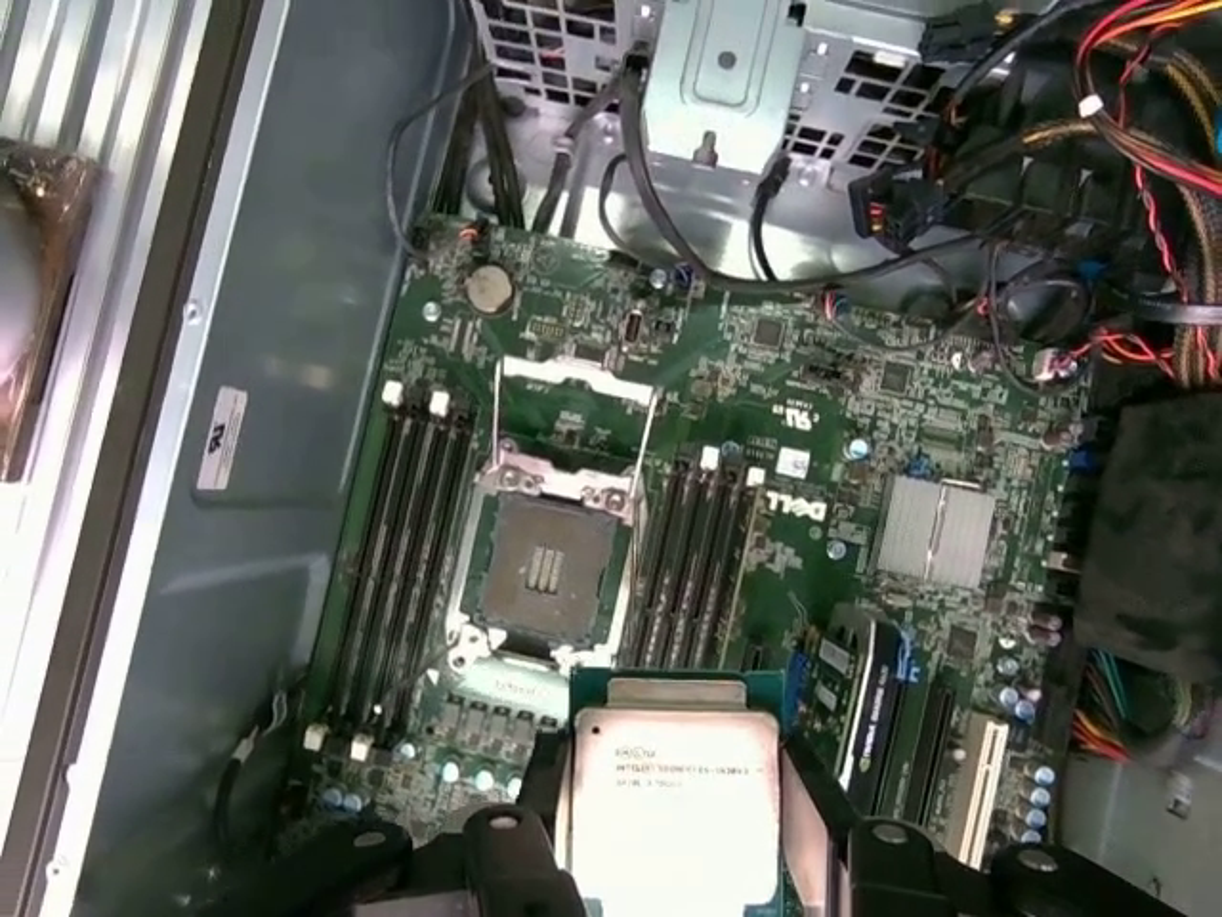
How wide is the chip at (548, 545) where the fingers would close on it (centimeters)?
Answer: Roughly 4.8 centimeters
